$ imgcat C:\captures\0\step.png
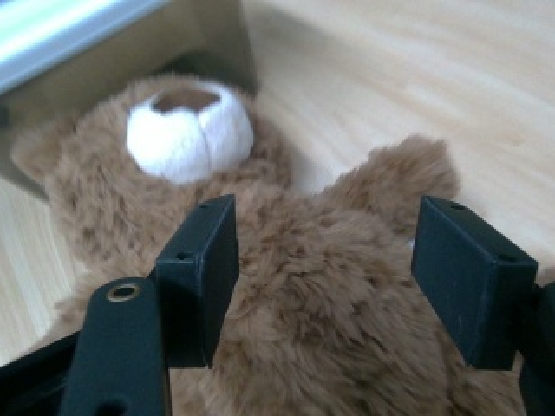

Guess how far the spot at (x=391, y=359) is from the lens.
0.148 m
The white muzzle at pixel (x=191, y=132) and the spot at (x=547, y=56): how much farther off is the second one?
0.090 m
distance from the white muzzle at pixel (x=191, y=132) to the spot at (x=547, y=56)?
0.281 m
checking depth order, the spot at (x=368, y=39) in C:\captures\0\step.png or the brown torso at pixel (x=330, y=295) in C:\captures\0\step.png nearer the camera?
The brown torso at pixel (x=330, y=295) in C:\captures\0\step.png
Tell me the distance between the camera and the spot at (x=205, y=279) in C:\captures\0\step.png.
0.074 m
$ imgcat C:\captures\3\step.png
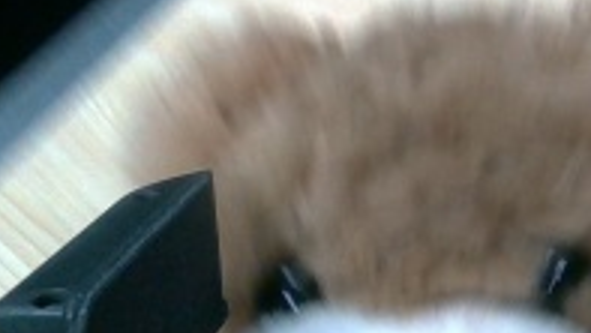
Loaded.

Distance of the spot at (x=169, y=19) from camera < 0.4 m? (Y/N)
N
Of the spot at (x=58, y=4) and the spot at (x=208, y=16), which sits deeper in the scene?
The spot at (x=58, y=4)
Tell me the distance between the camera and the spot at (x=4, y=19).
0.983 m
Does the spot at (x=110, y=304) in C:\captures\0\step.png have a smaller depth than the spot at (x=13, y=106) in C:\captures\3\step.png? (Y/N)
Y
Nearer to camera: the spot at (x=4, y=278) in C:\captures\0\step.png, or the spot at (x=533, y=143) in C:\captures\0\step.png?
The spot at (x=533, y=143) in C:\captures\0\step.png
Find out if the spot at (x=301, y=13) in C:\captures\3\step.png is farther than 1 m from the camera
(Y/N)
N
